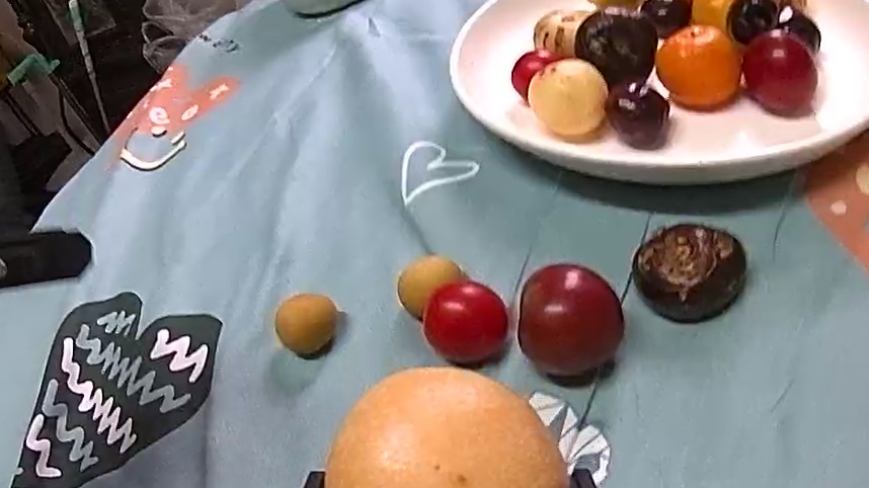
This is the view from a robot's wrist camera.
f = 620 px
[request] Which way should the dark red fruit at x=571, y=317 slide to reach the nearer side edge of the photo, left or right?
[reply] right
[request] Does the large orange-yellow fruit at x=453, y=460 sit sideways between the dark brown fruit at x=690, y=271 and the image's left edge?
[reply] yes
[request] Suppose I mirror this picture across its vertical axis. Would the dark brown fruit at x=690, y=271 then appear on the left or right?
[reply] left
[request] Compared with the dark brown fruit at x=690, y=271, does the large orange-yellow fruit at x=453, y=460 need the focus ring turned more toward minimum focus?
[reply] yes
